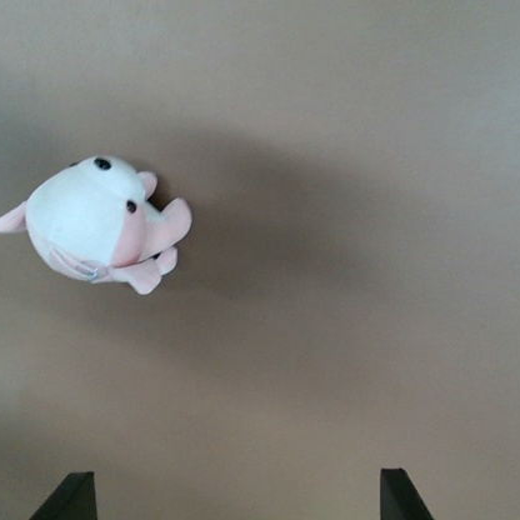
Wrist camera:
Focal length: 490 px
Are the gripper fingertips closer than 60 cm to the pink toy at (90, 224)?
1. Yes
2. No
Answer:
1.
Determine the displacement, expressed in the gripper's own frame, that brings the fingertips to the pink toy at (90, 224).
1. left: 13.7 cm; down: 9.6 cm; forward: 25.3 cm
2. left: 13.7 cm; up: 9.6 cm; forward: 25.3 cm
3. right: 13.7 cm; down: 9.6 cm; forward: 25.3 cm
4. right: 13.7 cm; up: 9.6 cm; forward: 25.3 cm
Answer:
2.
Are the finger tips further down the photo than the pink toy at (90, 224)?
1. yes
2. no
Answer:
1.
